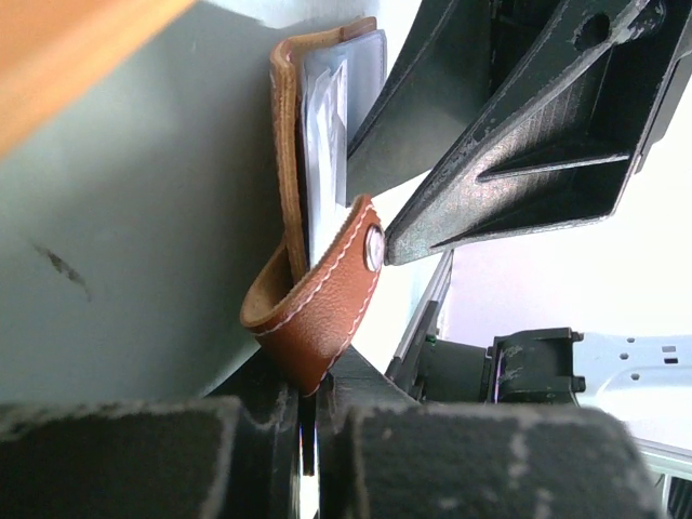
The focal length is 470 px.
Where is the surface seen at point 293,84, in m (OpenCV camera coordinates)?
(-0.013, -0.044, 0.116)

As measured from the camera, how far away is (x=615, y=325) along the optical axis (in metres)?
0.695

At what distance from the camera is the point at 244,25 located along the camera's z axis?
0.382 feet

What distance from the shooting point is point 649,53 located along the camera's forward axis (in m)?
0.136

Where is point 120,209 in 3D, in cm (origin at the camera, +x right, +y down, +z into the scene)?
(-4.2, -0.9, 8.4)

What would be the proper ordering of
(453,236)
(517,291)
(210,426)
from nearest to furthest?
1. (210,426)
2. (453,236)
3. (517,291)

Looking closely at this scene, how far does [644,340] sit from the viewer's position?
0.384 metres

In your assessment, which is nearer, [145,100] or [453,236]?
[145,100]

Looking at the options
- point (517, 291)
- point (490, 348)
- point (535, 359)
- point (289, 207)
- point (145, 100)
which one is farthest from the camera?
point (517, 291)

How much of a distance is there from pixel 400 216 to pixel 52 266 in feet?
0.321

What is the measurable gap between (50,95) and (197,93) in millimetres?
38

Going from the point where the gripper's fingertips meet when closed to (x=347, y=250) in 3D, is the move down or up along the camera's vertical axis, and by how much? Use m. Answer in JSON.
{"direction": "up", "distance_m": 0.020}

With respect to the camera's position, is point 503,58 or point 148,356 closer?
point 148,356

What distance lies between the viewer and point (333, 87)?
13.4 centimetres

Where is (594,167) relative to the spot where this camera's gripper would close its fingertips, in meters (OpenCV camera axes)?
(0.095, -0.050, 0.013)

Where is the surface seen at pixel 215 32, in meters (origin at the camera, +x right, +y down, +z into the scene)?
(-0.030, -0.052, 0.105)

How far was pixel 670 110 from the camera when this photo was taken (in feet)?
0.516

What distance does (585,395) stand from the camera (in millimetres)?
381

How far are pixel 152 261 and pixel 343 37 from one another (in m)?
0.106

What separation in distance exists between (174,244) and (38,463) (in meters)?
0.075

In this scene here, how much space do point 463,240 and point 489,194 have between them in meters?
0.017

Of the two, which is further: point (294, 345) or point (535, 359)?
point (535, 359)

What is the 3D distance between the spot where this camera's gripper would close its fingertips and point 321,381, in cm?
6.1

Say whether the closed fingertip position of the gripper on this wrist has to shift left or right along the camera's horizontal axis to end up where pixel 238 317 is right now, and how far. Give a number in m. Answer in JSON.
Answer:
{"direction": "left", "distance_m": 0.019}

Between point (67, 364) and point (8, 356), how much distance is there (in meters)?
0.011

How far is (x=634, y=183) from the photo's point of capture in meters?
0.634

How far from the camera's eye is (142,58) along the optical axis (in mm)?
85
